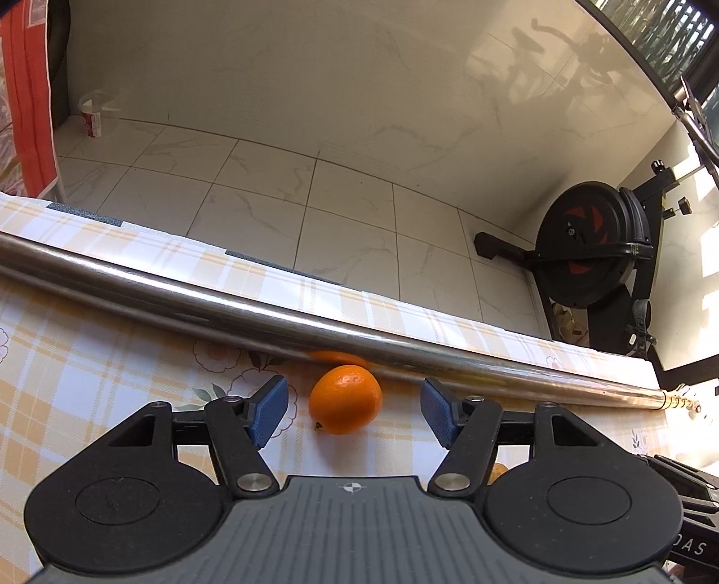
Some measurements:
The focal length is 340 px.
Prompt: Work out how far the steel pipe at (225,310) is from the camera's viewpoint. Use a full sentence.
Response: The steel pipe at (225,310) has a depth from the camera of 16.5 cm.

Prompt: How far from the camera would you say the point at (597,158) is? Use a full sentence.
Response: The estimated depth of the point at (597,158) from the camera is 99.1 cm.

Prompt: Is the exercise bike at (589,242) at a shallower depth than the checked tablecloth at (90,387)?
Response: No.

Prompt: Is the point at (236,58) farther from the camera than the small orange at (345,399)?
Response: Yes.

